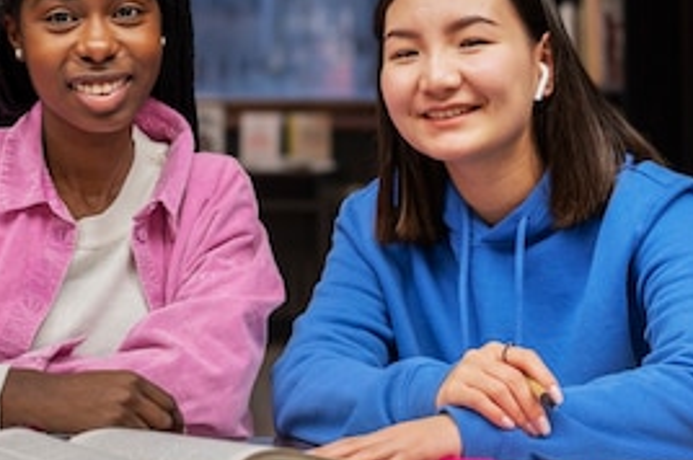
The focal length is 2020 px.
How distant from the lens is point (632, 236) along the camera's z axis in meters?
1.87

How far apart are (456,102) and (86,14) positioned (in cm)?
39

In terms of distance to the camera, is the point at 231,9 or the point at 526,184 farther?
the point at 231,9

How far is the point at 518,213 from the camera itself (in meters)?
1.91

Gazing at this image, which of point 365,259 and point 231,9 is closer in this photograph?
point 365,259

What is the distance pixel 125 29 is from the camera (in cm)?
197

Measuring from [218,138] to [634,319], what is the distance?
6.02m

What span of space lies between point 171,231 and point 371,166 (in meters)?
0.21

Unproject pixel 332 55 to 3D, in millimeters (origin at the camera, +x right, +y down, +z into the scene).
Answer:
(-67, -818, 9430)

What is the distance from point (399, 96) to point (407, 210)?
0.16 m

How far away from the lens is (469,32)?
6.02 feet

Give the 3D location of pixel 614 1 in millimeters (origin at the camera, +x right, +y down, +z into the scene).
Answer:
(847, -724, 6355)

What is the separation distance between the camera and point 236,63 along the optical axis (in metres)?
9.44

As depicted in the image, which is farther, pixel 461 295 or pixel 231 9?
pixel 231 9

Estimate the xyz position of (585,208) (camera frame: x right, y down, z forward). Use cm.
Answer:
(22, -2, 189)

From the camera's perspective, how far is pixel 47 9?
1963mm

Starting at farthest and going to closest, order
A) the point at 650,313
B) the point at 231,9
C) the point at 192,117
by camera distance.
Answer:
the point at 231,9, the point at 192,117, the point at 650,313

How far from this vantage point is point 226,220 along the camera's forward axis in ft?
6.58

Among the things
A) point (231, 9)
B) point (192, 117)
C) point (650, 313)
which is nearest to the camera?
point (650, 313)

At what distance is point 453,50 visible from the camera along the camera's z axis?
6.01 ft

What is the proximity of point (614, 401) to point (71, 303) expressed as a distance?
60cm

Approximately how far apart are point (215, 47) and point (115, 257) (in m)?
7.47

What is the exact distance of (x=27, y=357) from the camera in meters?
1.93
